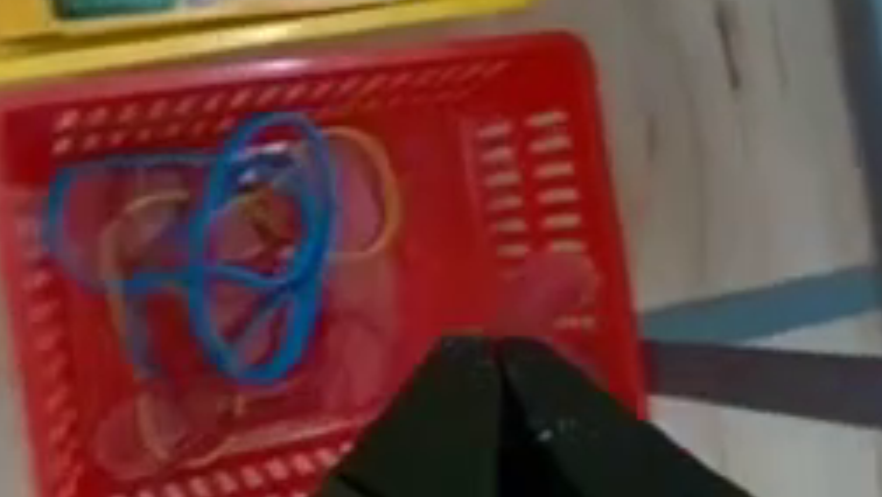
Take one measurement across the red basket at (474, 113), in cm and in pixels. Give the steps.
Actual size: about 15.1 cm
Edge pixels: (15, 352), (622, 250)
Apparent size = sqrt((622 - 15)^2 + (352 - 250)^2) = 616 px
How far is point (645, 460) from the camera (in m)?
0.078
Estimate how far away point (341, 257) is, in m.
0.322
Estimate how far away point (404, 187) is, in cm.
33.2
